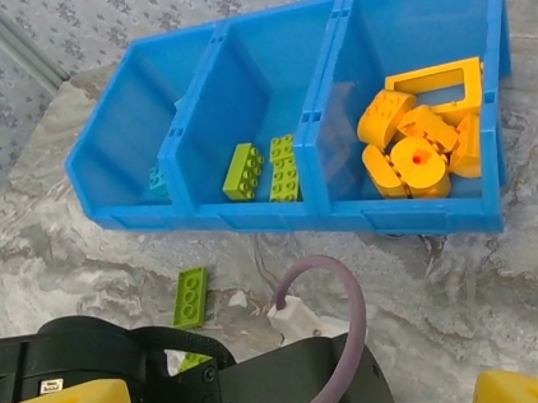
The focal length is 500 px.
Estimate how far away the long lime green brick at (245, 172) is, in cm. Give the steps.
Real span ≈ 3.6 cm
Edge pixels: (228, 168), (259, 176)
Span in the image = √((259 − 228)² + (176 − 168)²) = 32 px
Distance from the camera = focal length × real span ÷ span in the image = 500 × 3.6 ÷ 32 = 56.2 cm
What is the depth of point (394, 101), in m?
0.482
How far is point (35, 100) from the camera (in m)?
0.941
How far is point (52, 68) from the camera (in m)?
0.945
